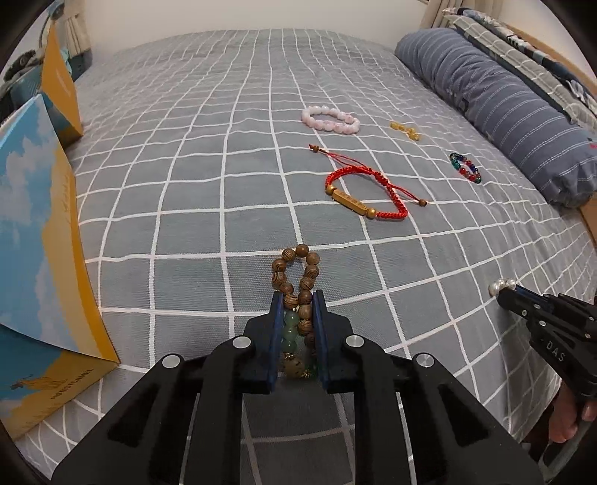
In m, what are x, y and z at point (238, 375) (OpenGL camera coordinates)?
(-0.018, -0.040, -0.062)

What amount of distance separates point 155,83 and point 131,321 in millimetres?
547

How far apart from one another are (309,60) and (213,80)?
0.334 metres

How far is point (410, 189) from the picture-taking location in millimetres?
199

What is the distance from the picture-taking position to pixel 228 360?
63 millimetres

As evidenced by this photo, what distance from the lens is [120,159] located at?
18.0 cm

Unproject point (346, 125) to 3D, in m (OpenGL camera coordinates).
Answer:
(0.059, 0.143, -0.243)

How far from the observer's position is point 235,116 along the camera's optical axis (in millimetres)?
246

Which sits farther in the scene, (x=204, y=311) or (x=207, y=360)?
(x=204, y=311)

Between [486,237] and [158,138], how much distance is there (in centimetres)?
37.9

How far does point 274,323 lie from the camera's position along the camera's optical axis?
8.8cm

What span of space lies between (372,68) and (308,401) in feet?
2.804

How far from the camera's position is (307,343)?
0.352 ft

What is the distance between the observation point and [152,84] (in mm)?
354

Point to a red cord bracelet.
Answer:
[363, 194]

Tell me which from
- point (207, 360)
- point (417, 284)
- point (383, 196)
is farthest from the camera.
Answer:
point (383, 196)

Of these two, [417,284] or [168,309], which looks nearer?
[168,309]

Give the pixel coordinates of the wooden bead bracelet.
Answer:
(294,274)

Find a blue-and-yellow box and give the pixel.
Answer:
(44, 238)

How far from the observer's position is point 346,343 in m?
0.073

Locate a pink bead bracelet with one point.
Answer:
[330,118]
